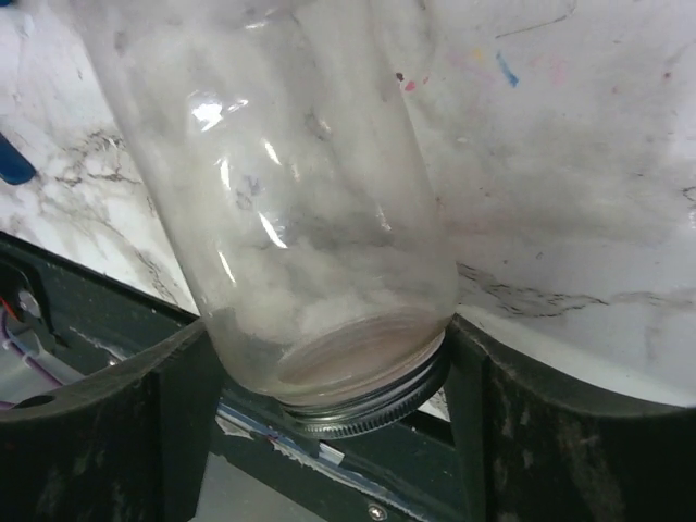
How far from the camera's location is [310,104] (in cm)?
15.5

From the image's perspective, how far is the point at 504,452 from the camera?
89 mm

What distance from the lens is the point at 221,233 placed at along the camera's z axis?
207 millimetres

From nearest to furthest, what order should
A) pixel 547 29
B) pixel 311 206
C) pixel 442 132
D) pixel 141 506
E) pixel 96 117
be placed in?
pixel 141 506
pixel 547 29
pixel 442 132
pixel 311 206
pixel 96 117

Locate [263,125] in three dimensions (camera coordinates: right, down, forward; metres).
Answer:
(-0.035, -0.055, 0.170)

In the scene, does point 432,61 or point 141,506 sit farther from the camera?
point 432,61

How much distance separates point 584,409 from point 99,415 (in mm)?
80

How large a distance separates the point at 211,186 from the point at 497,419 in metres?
0.161

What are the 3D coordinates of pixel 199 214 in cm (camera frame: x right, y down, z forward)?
(-7.5, -2.4, 21.0)

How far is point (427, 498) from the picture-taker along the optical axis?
0.226 metres

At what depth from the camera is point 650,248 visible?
0.398 ft

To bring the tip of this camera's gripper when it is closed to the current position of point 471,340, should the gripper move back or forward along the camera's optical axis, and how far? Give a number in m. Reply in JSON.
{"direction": "back", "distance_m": 0.036}

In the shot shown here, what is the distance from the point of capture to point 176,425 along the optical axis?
0.105 meters

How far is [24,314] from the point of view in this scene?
15.47 inches

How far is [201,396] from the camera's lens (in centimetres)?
12.1

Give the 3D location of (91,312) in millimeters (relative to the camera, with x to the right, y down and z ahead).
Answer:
(-206, 38, 335)

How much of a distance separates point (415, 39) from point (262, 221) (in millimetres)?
100

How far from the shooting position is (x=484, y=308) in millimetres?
158

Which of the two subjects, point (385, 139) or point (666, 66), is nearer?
point (666, 66)

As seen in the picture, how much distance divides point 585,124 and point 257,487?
1.056 ft

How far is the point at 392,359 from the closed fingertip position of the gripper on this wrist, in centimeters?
3.0

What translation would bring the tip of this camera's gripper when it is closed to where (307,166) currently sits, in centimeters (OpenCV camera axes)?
(-1.2, -5.8, 1.9)

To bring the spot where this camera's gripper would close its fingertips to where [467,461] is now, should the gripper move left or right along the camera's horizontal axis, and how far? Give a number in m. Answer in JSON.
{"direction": "right", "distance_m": 0.039}

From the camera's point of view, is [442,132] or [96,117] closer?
[442,132]

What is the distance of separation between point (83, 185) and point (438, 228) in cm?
22.5

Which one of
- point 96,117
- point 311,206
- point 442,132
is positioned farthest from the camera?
point 96,117

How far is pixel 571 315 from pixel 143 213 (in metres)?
0.220
